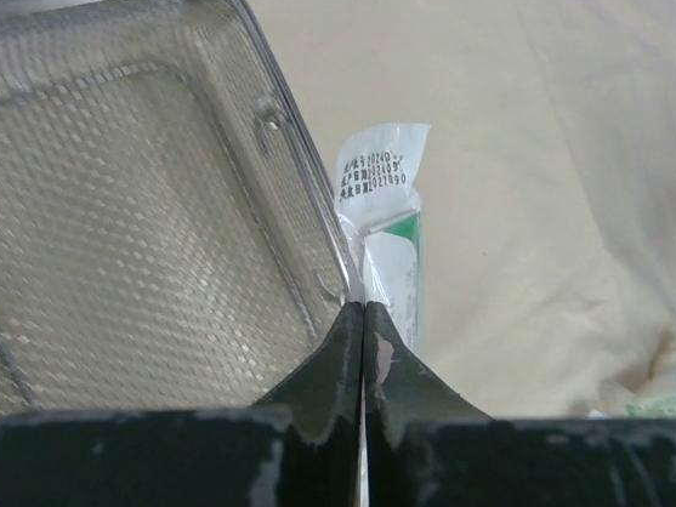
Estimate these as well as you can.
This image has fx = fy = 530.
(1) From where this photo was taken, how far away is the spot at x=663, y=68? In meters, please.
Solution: Around 0.563 m.
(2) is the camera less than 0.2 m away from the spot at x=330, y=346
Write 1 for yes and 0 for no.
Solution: 1
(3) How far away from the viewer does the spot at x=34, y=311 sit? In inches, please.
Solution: Somewhere near 10.8 in.
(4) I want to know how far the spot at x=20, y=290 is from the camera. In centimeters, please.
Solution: I'd say 27.2 cm.
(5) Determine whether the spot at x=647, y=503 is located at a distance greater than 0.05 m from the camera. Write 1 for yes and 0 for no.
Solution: 0
